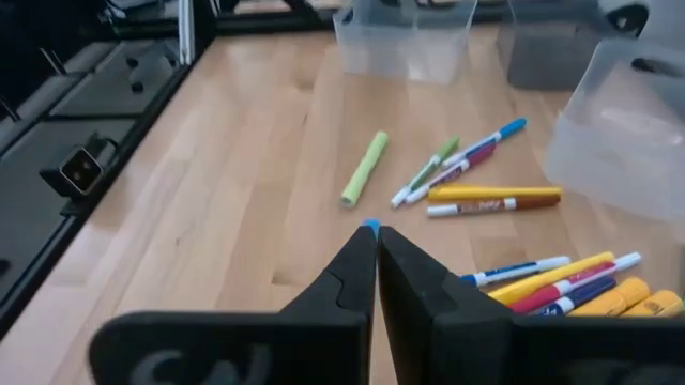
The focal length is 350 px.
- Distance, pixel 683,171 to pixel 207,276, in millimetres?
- 416 millimetres
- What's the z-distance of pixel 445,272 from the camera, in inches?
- 2.9 inches
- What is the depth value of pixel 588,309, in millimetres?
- 257 millimetres
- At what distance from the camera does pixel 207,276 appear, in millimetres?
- 318 millimetres
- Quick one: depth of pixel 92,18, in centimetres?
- 81.7 centimetres
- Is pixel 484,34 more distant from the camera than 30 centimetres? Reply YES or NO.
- YES
